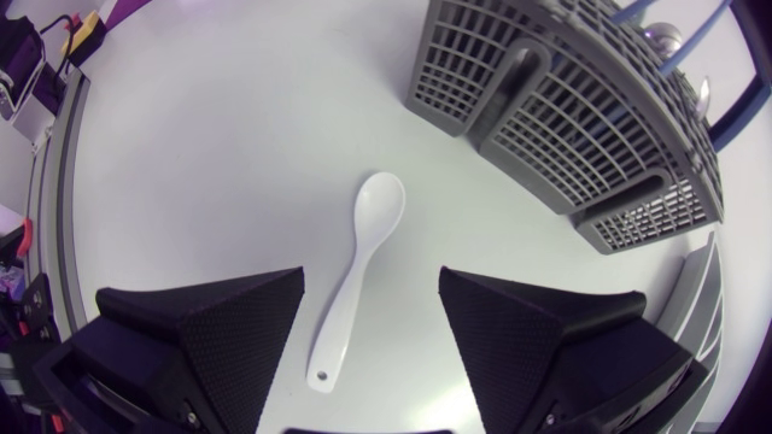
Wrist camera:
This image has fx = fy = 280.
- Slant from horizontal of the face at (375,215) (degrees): 0
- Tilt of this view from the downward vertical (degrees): 16
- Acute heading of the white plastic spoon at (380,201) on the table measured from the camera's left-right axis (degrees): 71
